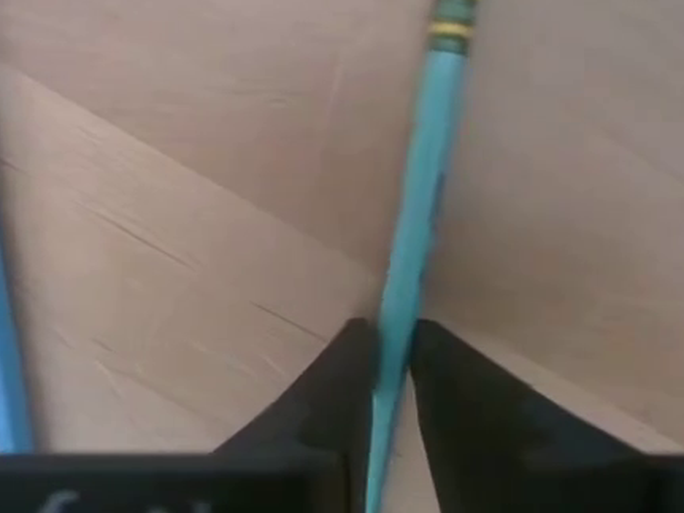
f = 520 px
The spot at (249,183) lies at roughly 9.0 centimeters from the camera.
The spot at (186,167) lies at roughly 9.0 centimeters from the camera.
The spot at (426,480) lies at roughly 10.6 centimeters from the camera.
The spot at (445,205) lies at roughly 9.1 centimeters from the camera.
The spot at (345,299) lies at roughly 9.5 centimeters from the camera.
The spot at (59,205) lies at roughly 9.1 centimeters from the camera.
